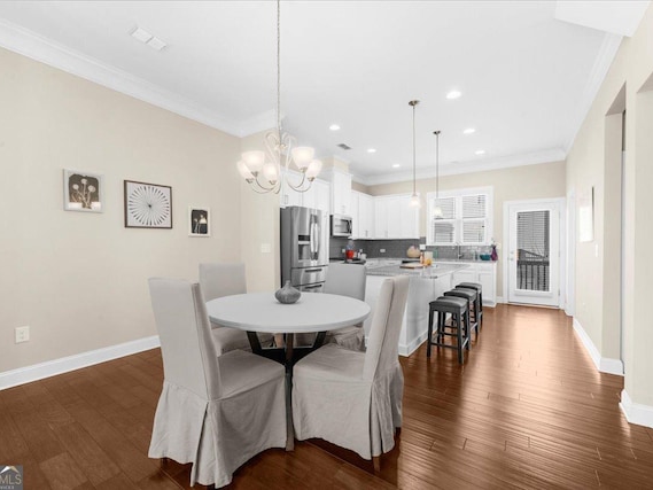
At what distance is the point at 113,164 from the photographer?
10.0 feet

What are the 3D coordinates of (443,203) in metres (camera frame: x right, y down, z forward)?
(2.50, -0.89, 6.80)

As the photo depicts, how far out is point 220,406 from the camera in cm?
148

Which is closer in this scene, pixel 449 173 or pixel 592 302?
pixel 592 302

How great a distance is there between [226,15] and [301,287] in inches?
121

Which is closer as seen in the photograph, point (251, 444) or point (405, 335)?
point (251, 444)

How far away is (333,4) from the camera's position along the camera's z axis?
220 cm

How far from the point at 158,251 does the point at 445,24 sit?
3.45m

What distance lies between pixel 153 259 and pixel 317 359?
246 cm

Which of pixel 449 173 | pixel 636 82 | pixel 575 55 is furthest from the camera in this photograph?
pixel 449 173

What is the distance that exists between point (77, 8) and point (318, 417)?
324 centimetres

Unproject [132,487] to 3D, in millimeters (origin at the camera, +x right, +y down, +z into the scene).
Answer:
(-938, 1169, 1475)

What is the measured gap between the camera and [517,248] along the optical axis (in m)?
6.10

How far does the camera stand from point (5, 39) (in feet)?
7.83

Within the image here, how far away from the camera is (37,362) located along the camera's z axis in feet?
8.50

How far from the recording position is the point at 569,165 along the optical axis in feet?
17.2

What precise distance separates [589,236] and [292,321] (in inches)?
139

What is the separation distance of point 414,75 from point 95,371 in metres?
4.13

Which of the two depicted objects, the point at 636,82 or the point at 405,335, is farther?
the point at 405,335

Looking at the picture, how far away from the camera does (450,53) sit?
278 cm

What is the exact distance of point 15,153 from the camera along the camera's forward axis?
2458 millimetres

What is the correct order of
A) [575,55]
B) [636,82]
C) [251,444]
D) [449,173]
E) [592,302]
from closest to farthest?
[251,444] → [636,82] → [575,55] → [592,302] → [449,173]

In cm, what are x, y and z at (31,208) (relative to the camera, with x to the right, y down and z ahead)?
(-248, -31, 254)
